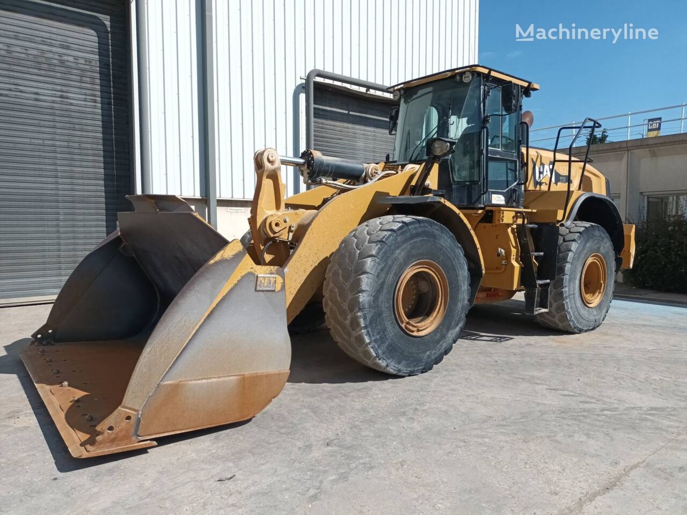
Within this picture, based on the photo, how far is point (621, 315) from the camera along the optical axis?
24.7 ft

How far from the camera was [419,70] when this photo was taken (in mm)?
11273

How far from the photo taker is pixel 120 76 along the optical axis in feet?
26.8

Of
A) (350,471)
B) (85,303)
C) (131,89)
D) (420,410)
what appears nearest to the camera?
(350,471)

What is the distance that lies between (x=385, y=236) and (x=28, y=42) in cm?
666

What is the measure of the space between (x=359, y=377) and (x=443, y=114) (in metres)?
2.87

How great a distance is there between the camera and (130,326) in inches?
191

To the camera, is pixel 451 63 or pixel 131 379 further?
pixel 451 63

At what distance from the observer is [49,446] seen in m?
2.91

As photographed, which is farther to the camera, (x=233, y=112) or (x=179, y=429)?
(x=233, y=112)

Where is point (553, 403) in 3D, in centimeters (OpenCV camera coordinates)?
(150, 104, 371)

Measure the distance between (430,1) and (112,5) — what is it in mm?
6591

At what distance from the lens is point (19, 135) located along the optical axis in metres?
7.47

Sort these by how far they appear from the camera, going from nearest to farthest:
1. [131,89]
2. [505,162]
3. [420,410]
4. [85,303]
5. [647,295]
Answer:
[420,410]
[85,303]
[505,162]
[131,89]
[647,295]

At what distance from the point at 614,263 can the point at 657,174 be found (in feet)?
22.8

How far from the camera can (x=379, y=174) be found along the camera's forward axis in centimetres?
500

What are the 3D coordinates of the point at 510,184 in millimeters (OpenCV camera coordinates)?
(1817, -796, 5629)

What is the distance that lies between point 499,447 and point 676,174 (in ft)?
37.4

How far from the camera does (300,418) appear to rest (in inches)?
132

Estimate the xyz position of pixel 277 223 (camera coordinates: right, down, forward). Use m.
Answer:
(-0.51, -0.26, 3.98)

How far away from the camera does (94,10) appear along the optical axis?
7.87 metres

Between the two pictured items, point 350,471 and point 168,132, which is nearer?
point 350,471

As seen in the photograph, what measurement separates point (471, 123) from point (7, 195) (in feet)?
21.4
